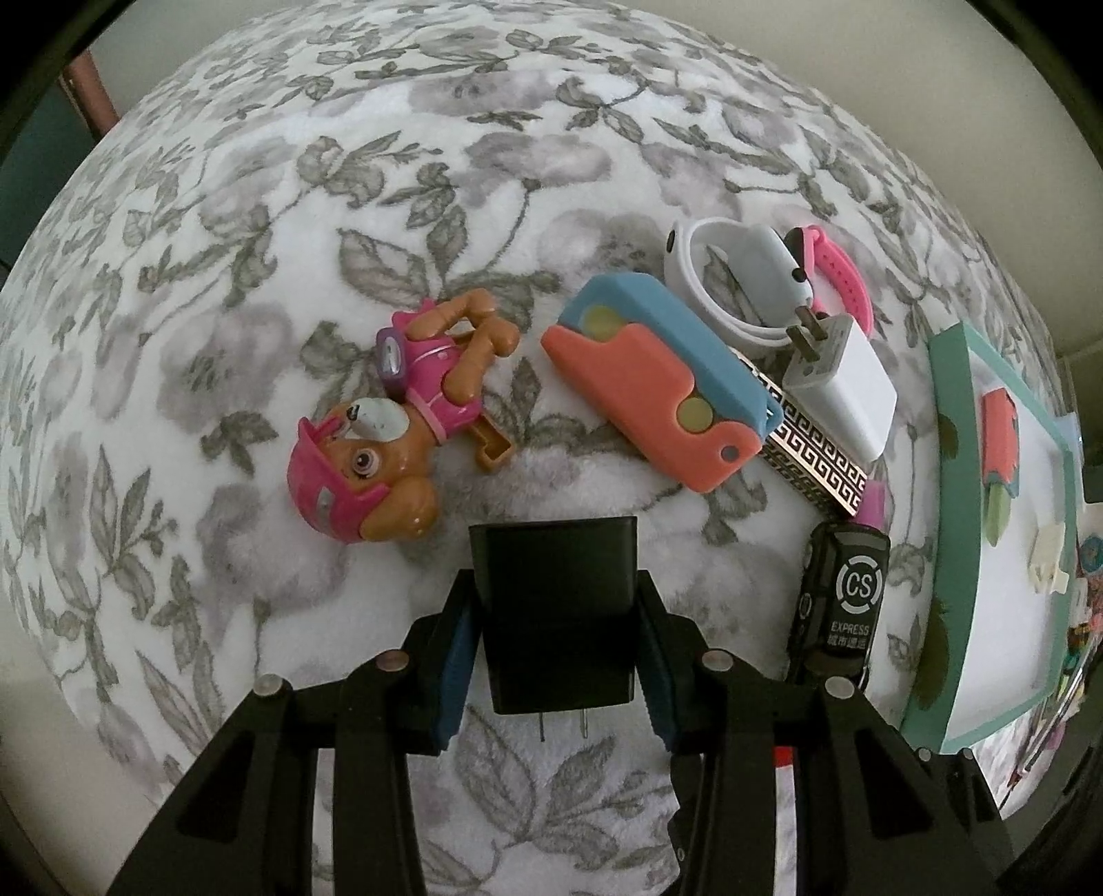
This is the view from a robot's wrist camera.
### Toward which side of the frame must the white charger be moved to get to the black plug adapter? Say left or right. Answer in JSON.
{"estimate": "left"}

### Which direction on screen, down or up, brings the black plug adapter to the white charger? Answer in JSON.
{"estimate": "up"}

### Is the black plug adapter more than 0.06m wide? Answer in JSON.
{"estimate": false}

